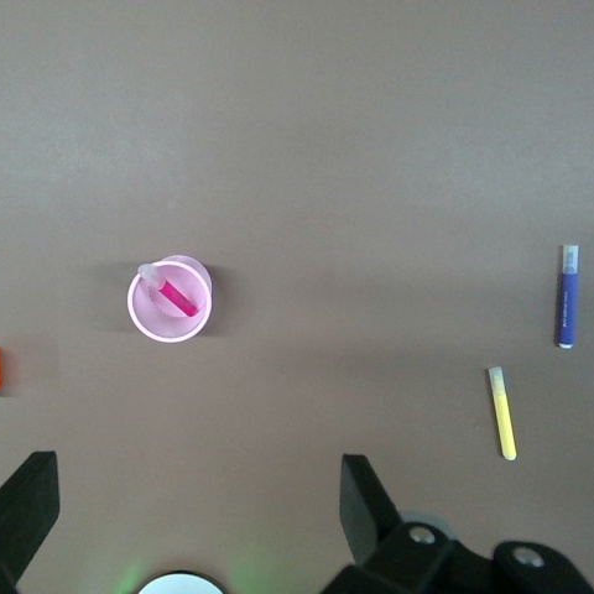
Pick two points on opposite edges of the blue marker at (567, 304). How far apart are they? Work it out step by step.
Real size ~ 12.9 cm
Endpoints: (565, 348), (571, 245)
Apparent size = sqrt((571 - 565)**2 + (348 - 245)**2) = 103 px
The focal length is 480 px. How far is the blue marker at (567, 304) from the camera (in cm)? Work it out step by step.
Distance = focal length * real size / apparent size = 480 * 12.9 / 103 = 60.1 cm
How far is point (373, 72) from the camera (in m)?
0.556
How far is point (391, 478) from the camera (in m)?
0.652
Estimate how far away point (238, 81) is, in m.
0.561
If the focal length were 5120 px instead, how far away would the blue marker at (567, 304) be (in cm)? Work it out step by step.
Distance = focal length * real size / apparent size = 5120 * 12.9 / 103 = 641.2 cm
